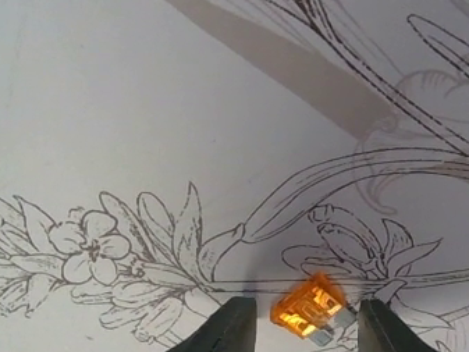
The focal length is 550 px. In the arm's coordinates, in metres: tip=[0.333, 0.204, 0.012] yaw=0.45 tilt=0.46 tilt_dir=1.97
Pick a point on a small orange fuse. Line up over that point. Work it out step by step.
Small orange fuse: pixel (315, 308)
Where the gripper would land: (293, 311)
Gap right in the image ≈ 0.005 m
Gap up in the image ≈ 0.002 m
Image right, in the arm's axes = (cos(yaw), sin(yaw)) = (cos(0.45), sin(0.45)) = (0.900, 0.435)
Image up, in the arm's axes = (-sin(yaw), cos(yaw)) = (-0.435, 0.900)
Move = gap right · image right + gap up · image up = 0.005 · (0.900, 0.435) + 0.002 · (-0.435, 0.900) = (0.004, 0.004) m
New position = tip + move = (0.333, 0.204) + (0.004, 0.004) = (0.337, 0.208) m
Distance to move = √(0.004² + 0.004²) = 0.006 m
Lined up already (within 0.02 m)? 0.006 < 0.02, so yes
